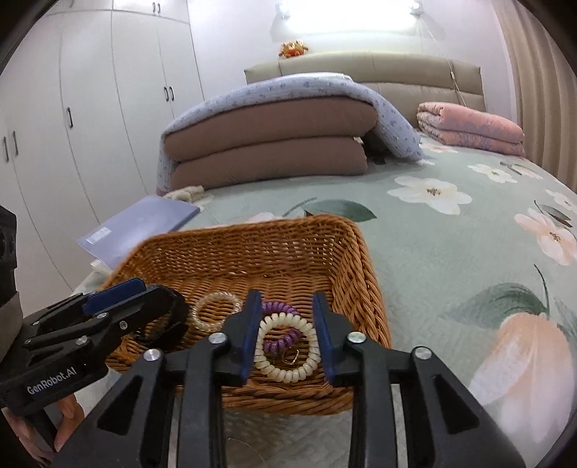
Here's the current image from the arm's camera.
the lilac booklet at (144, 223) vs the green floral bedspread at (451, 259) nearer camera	the green floral bedspread
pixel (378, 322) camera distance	117 mm
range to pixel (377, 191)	430 mm
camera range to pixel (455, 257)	226 mm
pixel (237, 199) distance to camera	516 mm
